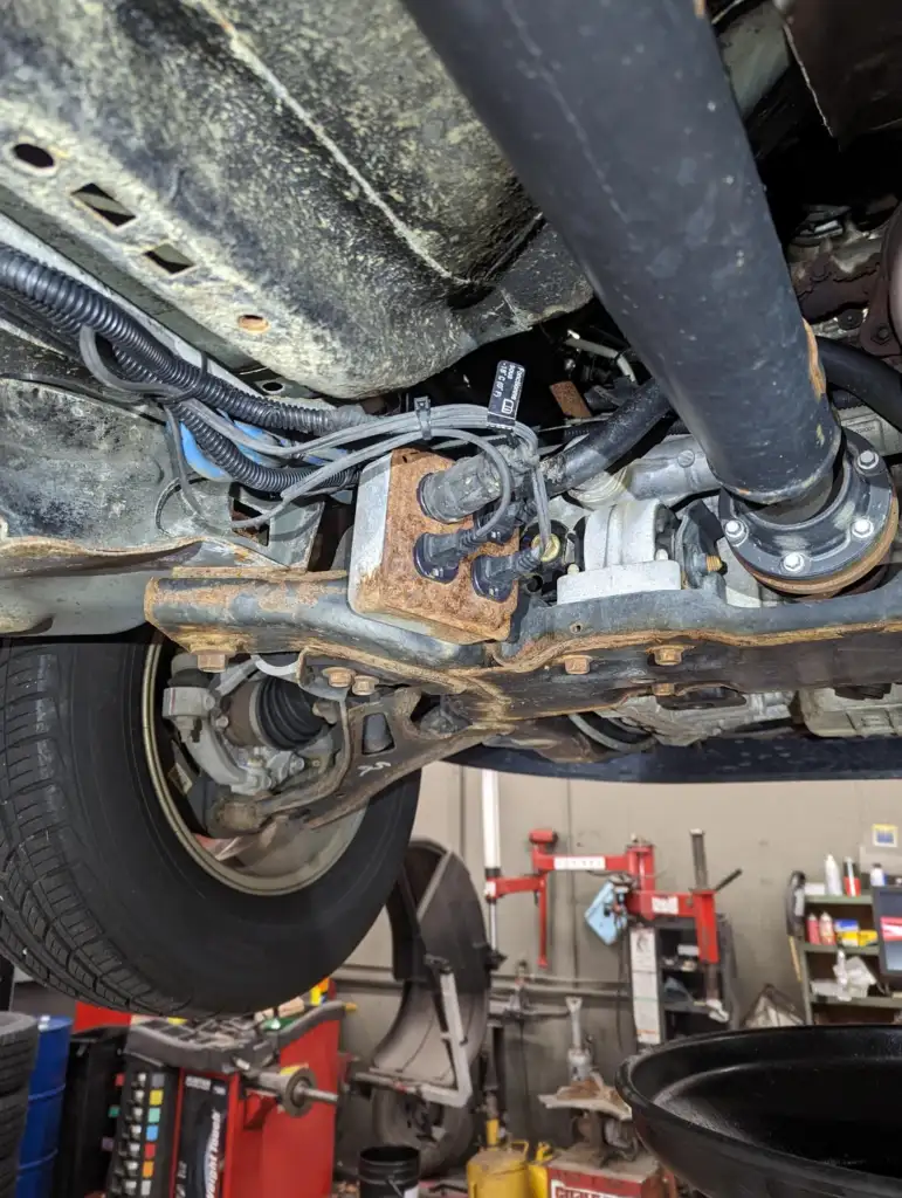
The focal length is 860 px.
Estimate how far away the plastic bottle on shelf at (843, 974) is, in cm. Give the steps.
Opposite edges: (839, 949), (845, 1000)
Real size ≈ 21.4 cm
Size in pixels = √((845 − 839)² + (1000 − 949)²) = 51 px
Distance from the camera = focal length × real size / size in pixels = 860 × 21.4 / 51 = 360.9 cm
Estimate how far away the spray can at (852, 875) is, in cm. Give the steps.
Opposite edges: (849, 858), (853, 897)
Real size ≈ 17.2 cm
Size in pixels = √((853 − 849)² + (897 − 858)²) = 39 px
Distance from the camera = focal length × real size / size in pixels = 860 × 17.2 / 39 = 379.3 cm
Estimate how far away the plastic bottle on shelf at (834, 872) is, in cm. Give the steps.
Opposite edges: (830, 854), (834, 896)
Real size ≈ 18.4 cm
Size in pixels = √((834 − 830)² + (896 − 854)²) = 42 px
Distance from the camera = focal length × real size / size in pixels = 860 × 18.4 / 42 = 376.8 cm
